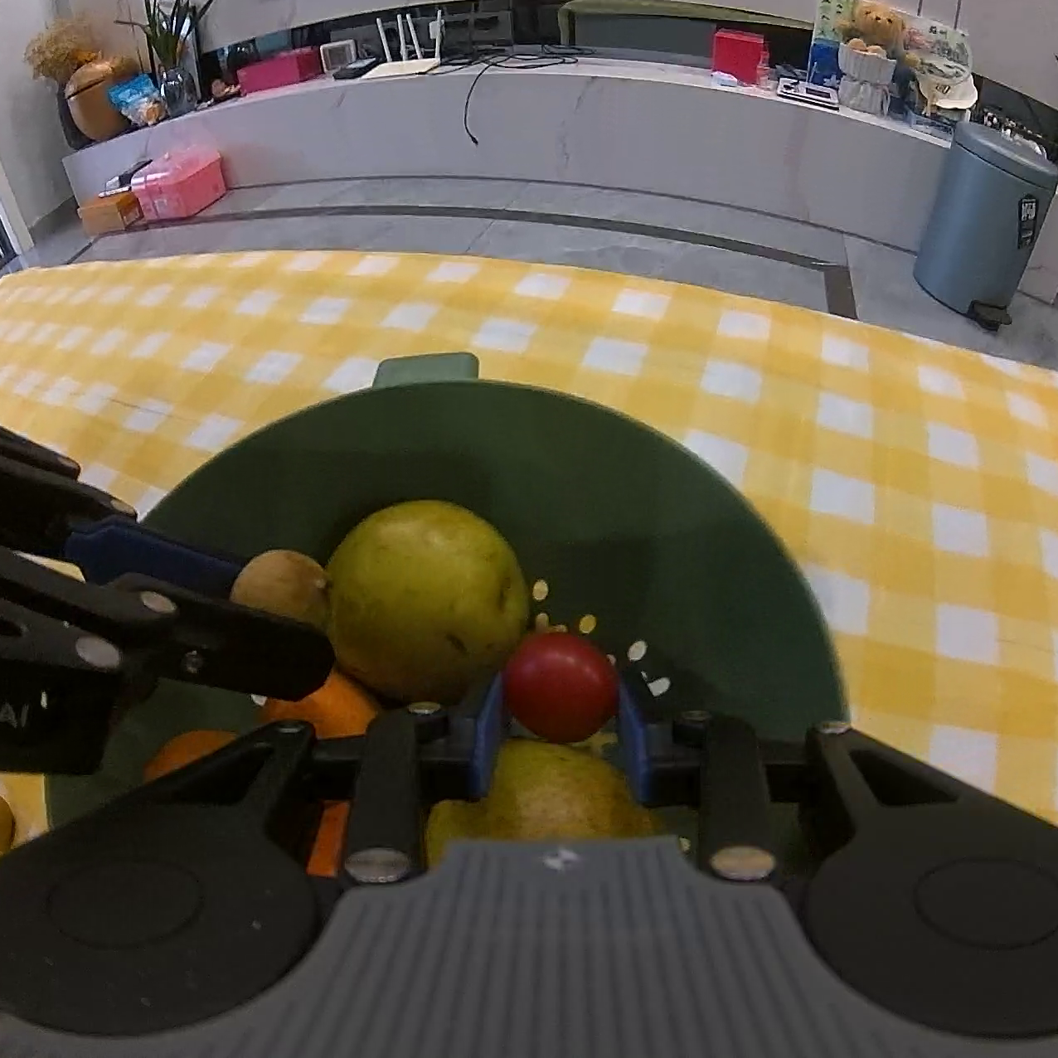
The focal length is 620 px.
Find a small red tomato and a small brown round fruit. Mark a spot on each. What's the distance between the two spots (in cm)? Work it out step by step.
Small red tomato: at (561, 686), depth ≈ 13.8 cm
Small brown round fruit: at (282, 582), depth ≈ 13.0 cm
Gap in the image plane ≈ 6.7 cm
Depth gap = 13.8 - 13.0 = 0.8 cm
Total distance = √(gap in the image plane² + depth gap²) = √(6.7² + 0.8²) = 6.7 cm
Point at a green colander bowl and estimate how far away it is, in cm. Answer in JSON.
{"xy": [572, 478], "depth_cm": 17.5}
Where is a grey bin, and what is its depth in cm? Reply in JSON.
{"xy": [982, 221], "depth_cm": 90.0}
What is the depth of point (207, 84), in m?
1.47
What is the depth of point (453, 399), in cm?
17.3
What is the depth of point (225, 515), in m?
0.17
